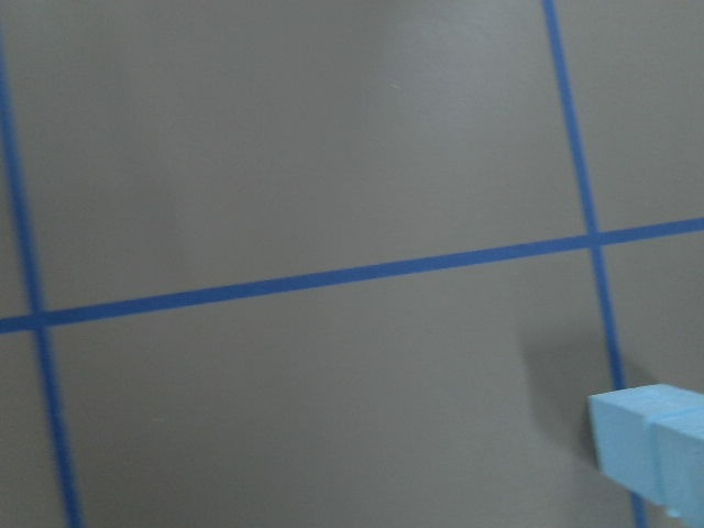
(1) What's the camera depth reading for the point at (x=261, y=344)?
Solution: Close to 38.4 cm.
(2) Estimate the distance from the camera to the point at (x=282, y=174).
Solution: The point at (x=282, y=174) sits about 39.2 cm away.
(3) Any idea how far the point at (x=685, y=152) is from the point at (x=396, y=217)?
Solution: My estimate is 24.8 cm.
(4) what depth is the point at (x=602, y=248) at
Solution: It's 40.9 cm away.
(5) What is the distance between the camera and the point at (x=636, y=211)?
Solution: The depth is 41.3 cm.
(6) Depth to the point at (x=685, y=152), please.
Solution: It's roughly 41.9 cm from the lens.
(7) Tell me how far into the scene the point at (x=326, y=363) sits, measured from the camera.
Solution: The point at (x=326, y=363) sits about 38.7 cm away.
(8) Does the point at (x=396, y=217) lie beyond 88 cm of the camera?
Solution: Nope.
